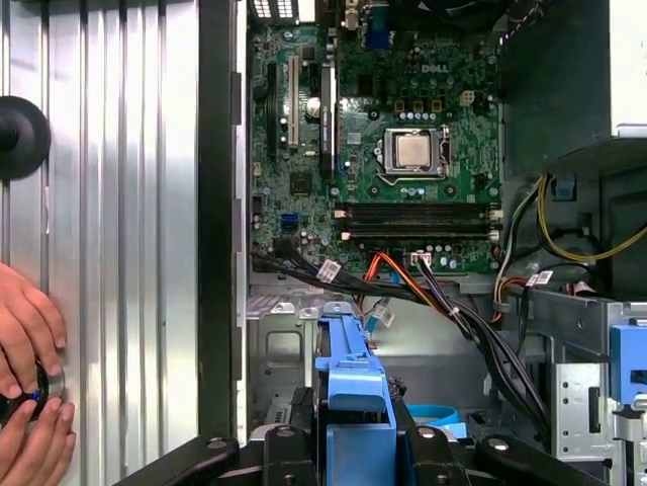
Check: the surface at x=181, y=340 nearer than 0.98 metres to camera? Answer yes or no.
Answer: Yes.
Say the depth of the surface at x=67, y=297.
Answer: 0.405 metres.
Is the surface at x=350, y=395 further away from the camera than the surface at x=214, y=237? Answer yes or no.
Answer: No.
